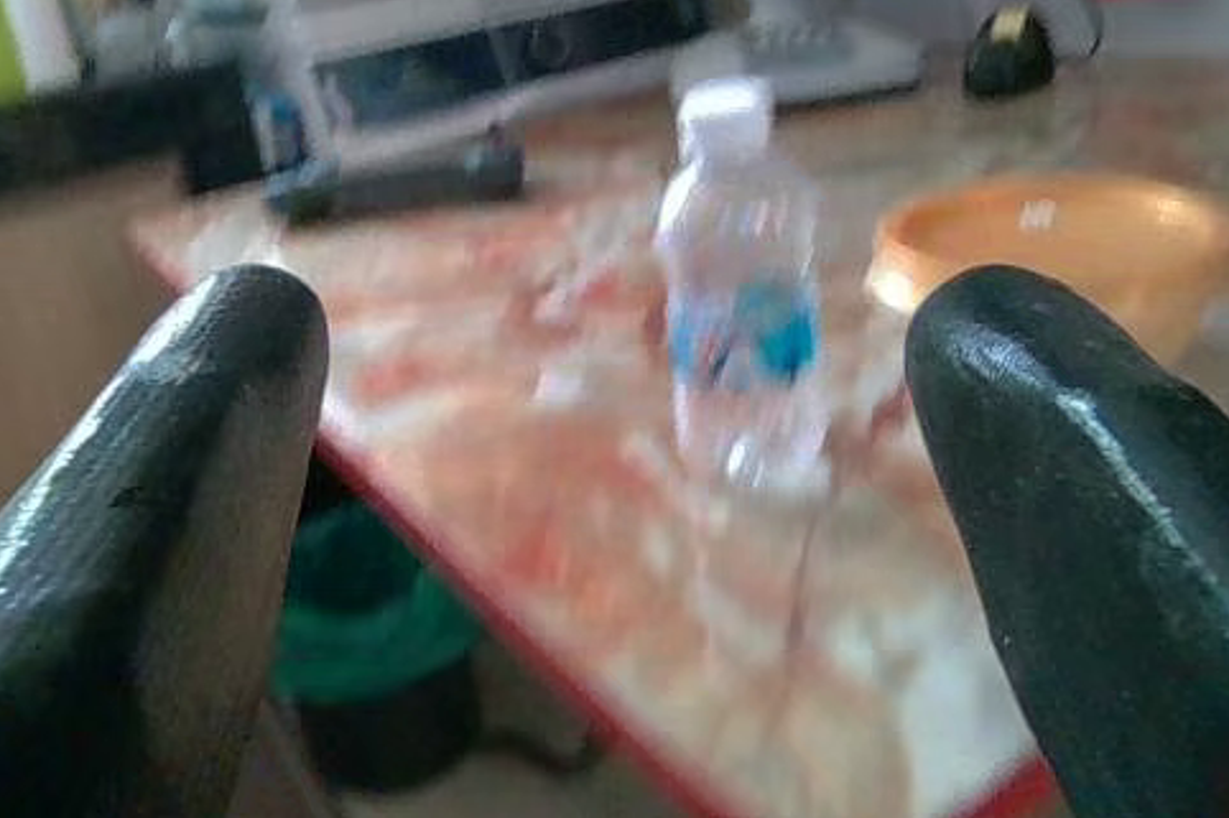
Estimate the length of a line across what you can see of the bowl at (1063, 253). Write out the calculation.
Real span ≈ 12.2 cm
Endpoints: (881, 221), (1222, 282)
Apparent span = √((1222 - 881)² + (282 - 221)²) = 346 px
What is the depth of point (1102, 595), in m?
0.069
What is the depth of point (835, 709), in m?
0.256
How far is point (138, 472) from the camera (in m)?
0.067
